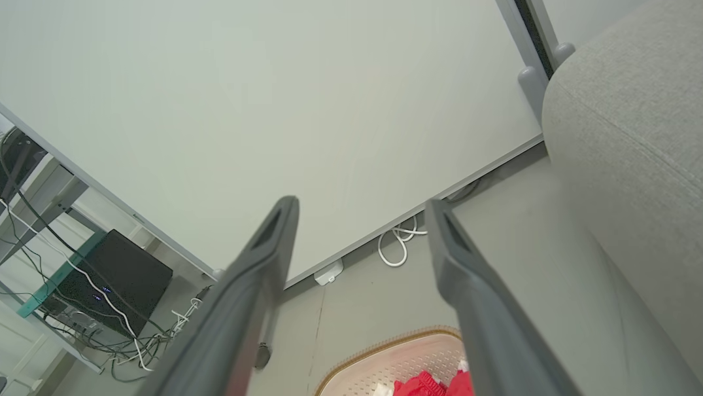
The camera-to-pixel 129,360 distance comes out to 1.50 m.
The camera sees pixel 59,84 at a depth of 0.67 m.
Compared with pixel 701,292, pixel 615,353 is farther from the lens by 0.23 m.
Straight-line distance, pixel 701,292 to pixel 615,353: 0.31 m.
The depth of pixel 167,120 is 0.71 m.
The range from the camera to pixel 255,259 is 0.08 m.
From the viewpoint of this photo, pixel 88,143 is 0.74 m away.
